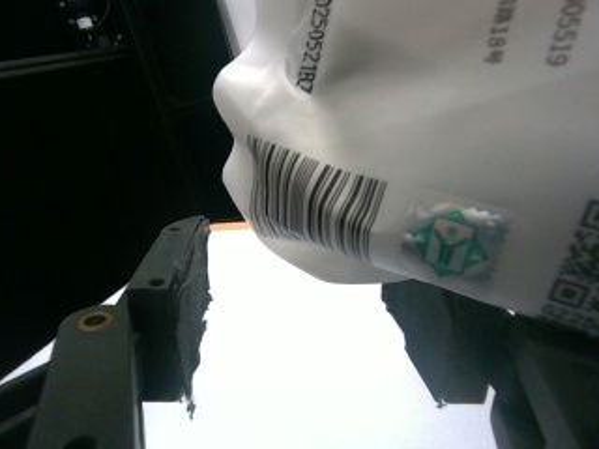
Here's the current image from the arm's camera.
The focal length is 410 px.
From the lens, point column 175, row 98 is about 1282 mm away.
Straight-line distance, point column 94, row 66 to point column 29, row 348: 789 mm.
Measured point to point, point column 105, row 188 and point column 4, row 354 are 506 mm apart.
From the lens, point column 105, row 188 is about 1154 mm away.
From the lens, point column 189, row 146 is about 1344 mm away.
